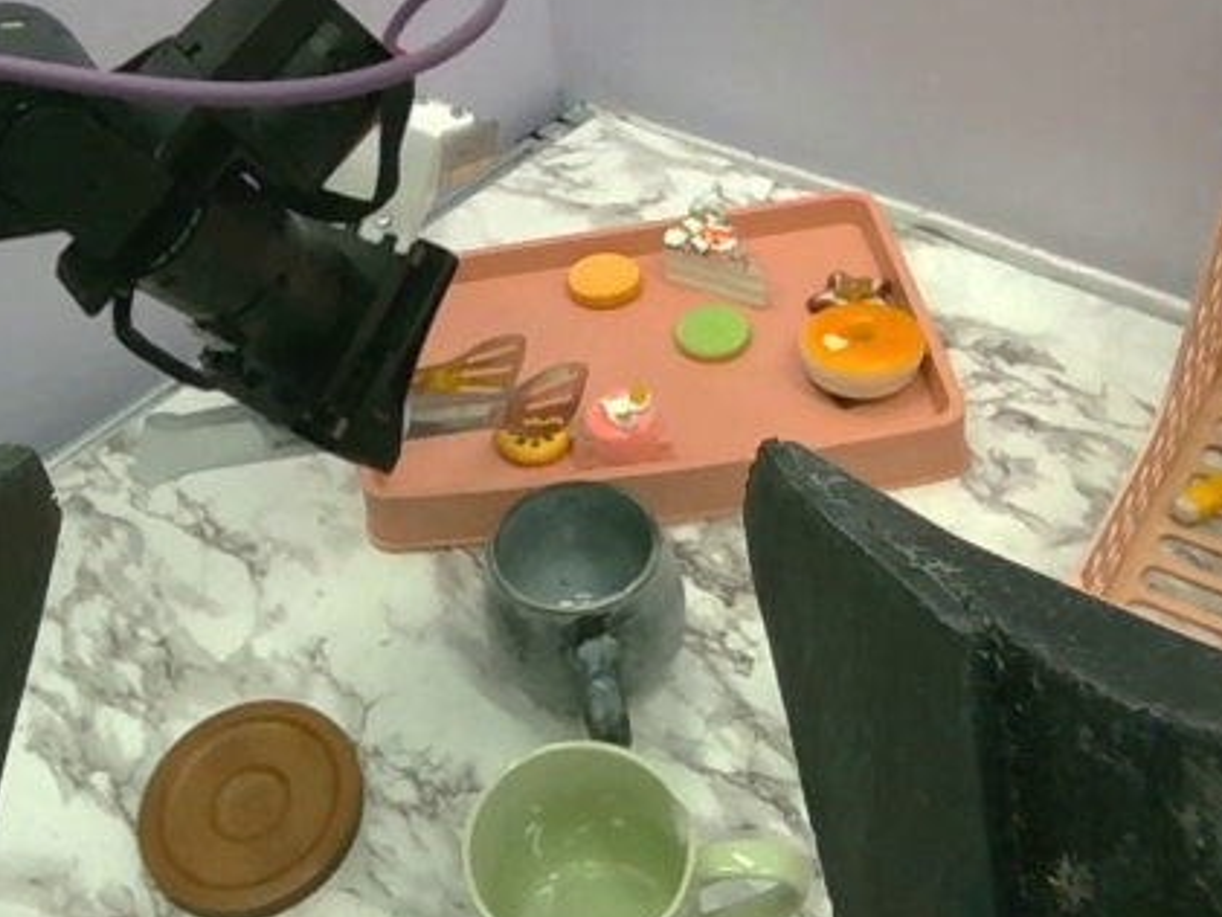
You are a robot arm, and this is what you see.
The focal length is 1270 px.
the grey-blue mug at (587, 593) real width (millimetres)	97
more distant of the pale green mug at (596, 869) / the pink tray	pink tray
